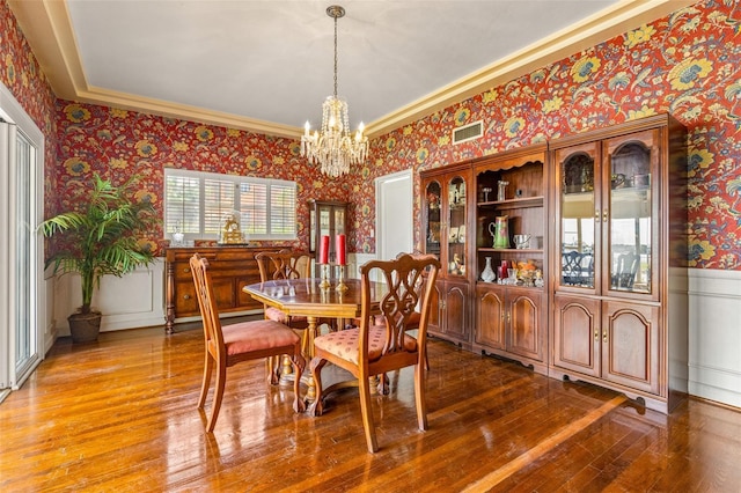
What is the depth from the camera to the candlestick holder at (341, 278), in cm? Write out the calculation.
Edges: (341, 265), (341, 292)
Actual size across the view ~ 21.5 cm
Apparent size = 292 - 265 = 27 px
Focal length ~ 360 px
Distance from the camera = focal length * actual size / apparent size = 360 * 21.5 / 27 = 286.7 cm
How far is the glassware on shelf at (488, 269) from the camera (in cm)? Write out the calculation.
Edges: (485, 257), (492, 282)
Actual size across the view ~ 26.4 cm
Apparent size = sqrt((492 - 485)**2 + (282 - 257)**2) = 26 px
Distance from the camera = focal length * actual size / apparent size = 360 * 26.4 / 26 = 365.5 cm
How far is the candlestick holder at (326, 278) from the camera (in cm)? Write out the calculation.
Edges: (325, 263), (325, 290)
Actual size across the view ~ 20.6 cm
Apparent size = 290 - 263 = 27 px
Distance from the camera = focal length * actual size / apparent size = 360 * 20.6 / 27 = 274.7 cm
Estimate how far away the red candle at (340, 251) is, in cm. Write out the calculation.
Edges: (340, 233), (340, 266)
Actual size across the view ~ 24.1 cm
Apparent size = 266 - 233 = 33 px
Distance from the camera = focal length * actual size / apparent size = 360 * 24.1 / 33 = 262.9 cm
